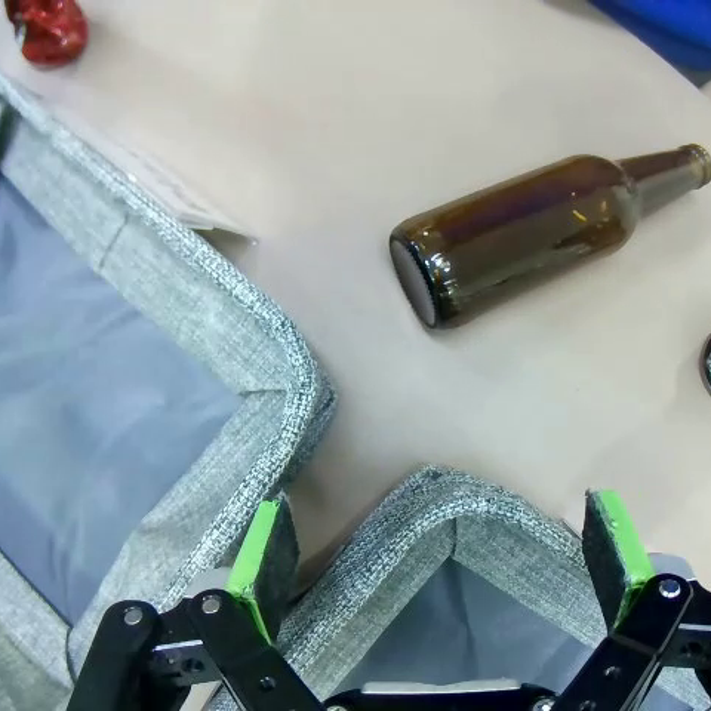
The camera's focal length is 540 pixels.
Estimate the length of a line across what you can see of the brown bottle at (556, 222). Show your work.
True size ≈ 4.8 cm
Edge pixels: (532, 172), (575, 261)
Size in pixels = √((575 − 532)² + (261 − 172)²) = 99 px
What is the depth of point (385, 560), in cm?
15.9
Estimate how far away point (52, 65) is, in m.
0.252
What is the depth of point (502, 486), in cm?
26.0
